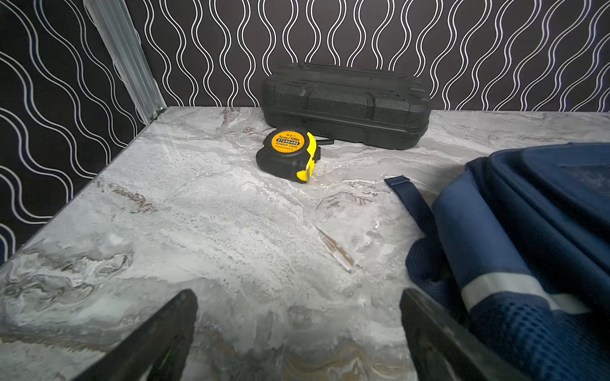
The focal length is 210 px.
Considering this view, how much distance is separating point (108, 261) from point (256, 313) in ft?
0.473

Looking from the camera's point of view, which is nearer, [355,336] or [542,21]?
[355,336]

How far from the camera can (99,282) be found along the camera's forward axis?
17.7 centimetres

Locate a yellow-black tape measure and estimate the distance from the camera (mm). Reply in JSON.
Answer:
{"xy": [288, 155], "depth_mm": 254}

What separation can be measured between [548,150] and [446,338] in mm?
224

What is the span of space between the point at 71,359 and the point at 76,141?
27.8cm

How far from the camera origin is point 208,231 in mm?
213

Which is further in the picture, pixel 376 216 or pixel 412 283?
pixel 376 216

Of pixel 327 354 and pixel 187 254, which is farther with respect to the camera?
pixel 187 254

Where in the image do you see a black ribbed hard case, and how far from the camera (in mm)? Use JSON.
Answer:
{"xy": [347, 102], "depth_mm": 296}

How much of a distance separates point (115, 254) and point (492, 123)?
23.57 inches

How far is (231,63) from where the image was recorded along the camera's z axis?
42.9 centimetres

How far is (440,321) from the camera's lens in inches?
2.83

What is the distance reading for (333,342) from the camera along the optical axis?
0.488 ft

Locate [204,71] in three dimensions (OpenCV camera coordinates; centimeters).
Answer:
(-20.1, -21.7, 43.9)

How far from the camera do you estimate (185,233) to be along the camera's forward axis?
0.694 feet

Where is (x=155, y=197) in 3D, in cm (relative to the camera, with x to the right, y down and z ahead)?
(-17.0, 1.5, 24.7)

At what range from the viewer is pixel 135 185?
262mm

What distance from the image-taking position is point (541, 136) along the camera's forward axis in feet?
1.208
